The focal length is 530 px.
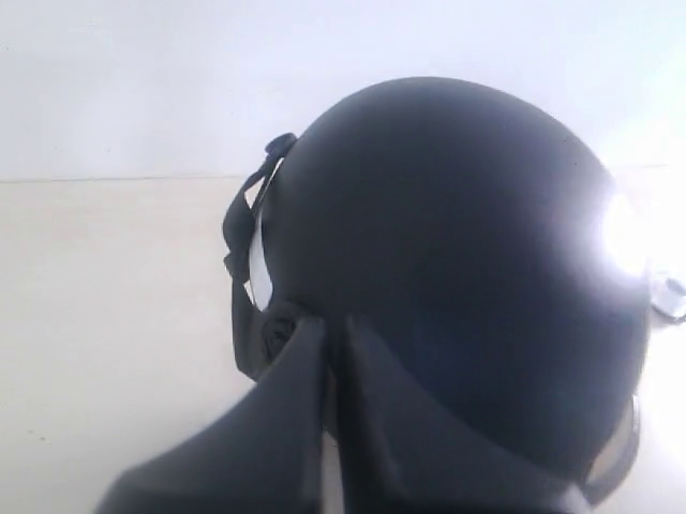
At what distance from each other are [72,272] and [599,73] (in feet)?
2.690

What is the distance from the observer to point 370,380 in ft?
0.282

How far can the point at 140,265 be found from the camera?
618 mm

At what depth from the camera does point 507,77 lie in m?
0.798

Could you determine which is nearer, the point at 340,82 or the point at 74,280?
the point at 74,280

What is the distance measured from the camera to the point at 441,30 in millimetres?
683

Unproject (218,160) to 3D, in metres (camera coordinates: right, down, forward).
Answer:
(-0.171, -0.102, 0.737)

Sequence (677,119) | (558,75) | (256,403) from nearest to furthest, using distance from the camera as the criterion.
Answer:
(256,403) < (558,75) < (677,119)

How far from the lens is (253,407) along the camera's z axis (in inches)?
3.00

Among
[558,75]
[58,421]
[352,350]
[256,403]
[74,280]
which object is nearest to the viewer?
[256,403]

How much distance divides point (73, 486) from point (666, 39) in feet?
3.248

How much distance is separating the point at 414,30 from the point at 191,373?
48.7 centimetres

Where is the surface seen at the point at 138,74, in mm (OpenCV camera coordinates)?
(-225, -176, 591)

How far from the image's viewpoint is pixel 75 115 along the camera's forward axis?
60.6 cm

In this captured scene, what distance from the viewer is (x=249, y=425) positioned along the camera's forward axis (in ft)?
0.230

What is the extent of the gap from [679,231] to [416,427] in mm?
1124

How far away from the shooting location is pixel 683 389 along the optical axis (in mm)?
726

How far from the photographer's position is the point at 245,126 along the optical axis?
70.5 cm

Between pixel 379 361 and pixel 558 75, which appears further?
pixel 558 75

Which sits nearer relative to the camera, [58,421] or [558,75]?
[58,421]

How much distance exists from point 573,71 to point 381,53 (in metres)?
0.348

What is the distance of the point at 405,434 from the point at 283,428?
1.6cm

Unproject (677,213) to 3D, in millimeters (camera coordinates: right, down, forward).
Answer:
(665, -38, 1052)
